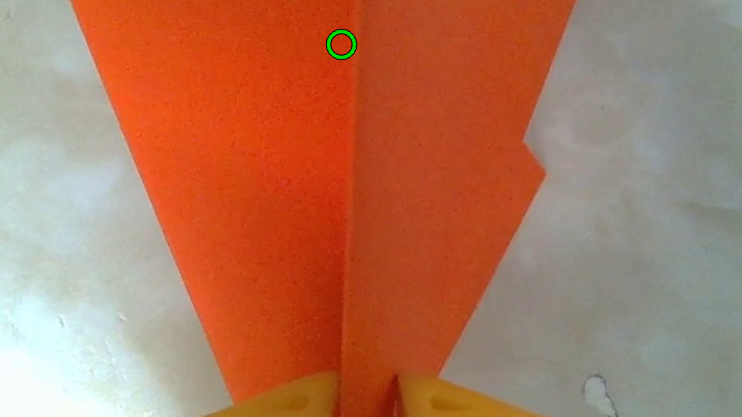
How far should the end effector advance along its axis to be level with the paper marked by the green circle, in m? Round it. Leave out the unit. 0.04
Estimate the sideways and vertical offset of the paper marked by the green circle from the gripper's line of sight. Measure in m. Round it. left by 0.01 / up by 0.05
